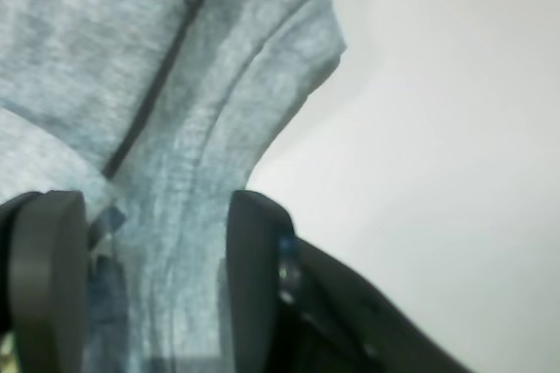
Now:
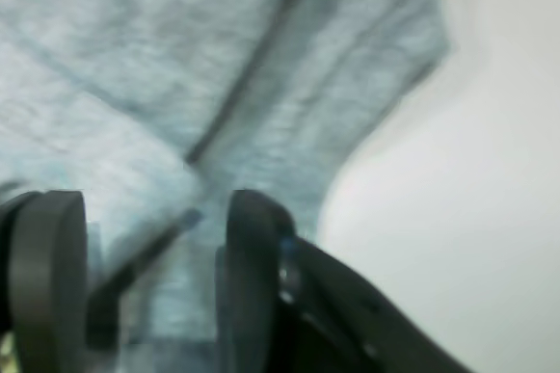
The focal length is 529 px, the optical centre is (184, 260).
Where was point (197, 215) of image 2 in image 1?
[121, 217]
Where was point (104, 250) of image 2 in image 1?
hidden
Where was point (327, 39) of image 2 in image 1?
[230, 46]
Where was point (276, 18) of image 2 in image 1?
[179, 30]
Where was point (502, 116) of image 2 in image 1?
[401, 108]
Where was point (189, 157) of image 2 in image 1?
[108, 164]
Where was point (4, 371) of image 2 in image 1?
on the gripper
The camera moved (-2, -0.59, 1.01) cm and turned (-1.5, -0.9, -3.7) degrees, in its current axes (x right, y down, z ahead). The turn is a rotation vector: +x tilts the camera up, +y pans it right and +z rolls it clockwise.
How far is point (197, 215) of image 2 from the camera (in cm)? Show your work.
Match in image 1: (121, 217)
Lens distortion: small
Without the rotation = (121, 217) rotated by (1.5, 0.9, 3.7) degrees = (133, 199)
Parallax in x = 133 - 197 = -64 px
Pixels from centre = 133 - 184 = -51 px
Depth = (focal length * move right - pixels from centre * move ahead) / parallax = (529 * (-2) - (-51) * 1.01) / (-64) = (-1058 - (-51.51)) / (-64) = -1006.49 / (-64) = 15.7 cm
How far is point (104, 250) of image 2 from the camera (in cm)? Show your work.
Match in image 1: hidden, so can't triangulate
Depth by eye ~ 14.0 cm
